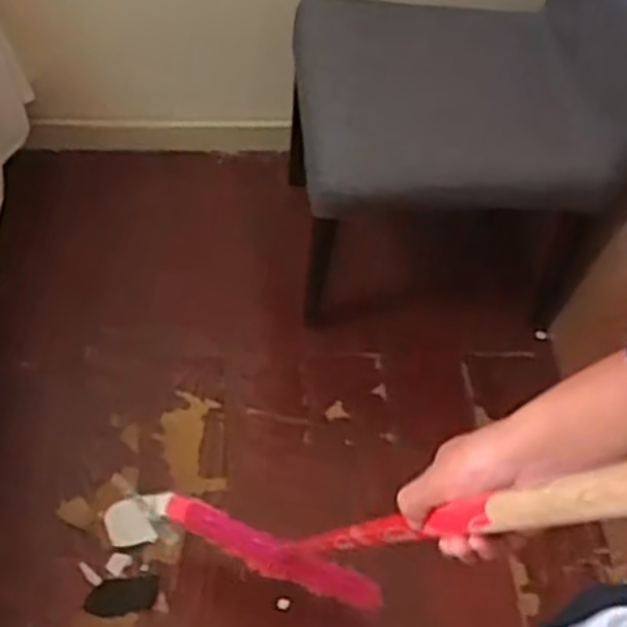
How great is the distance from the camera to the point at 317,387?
62.71 inches

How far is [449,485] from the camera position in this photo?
56.5 cm

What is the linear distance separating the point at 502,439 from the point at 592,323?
1.090 meters

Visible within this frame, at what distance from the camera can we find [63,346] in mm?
1605

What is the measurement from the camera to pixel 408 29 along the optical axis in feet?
4.966

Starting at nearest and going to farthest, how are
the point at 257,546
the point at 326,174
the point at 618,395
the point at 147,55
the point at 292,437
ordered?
the point at 618,395 → the point at 257,546 → the point at 326,174 → the point at 292,437 → the point at 147,55

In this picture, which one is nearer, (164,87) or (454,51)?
(454,51)

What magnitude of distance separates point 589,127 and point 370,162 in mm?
349

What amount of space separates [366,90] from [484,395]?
56.8cm

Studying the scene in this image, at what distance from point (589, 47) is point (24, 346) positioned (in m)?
1.078

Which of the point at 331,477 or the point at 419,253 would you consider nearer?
the point at 331,477

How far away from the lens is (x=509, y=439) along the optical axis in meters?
0.536

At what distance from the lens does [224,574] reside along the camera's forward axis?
137.1cm

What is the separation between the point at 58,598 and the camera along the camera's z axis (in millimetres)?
1311

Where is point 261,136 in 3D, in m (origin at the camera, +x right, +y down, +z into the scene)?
(-0.121, -0.400, 1.993)

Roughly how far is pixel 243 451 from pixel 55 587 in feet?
1.279

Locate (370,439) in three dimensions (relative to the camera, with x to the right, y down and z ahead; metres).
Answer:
(0.099, 0.225, 1.570)

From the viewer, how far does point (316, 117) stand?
1413 mm

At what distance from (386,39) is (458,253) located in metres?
0.622

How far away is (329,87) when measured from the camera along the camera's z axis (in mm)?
1435

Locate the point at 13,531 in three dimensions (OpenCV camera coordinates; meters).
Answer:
(-0.488, 0.355, 1.365)

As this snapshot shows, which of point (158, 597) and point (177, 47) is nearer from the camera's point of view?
point (158, 597)

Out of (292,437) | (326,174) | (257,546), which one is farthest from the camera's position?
(292,437)
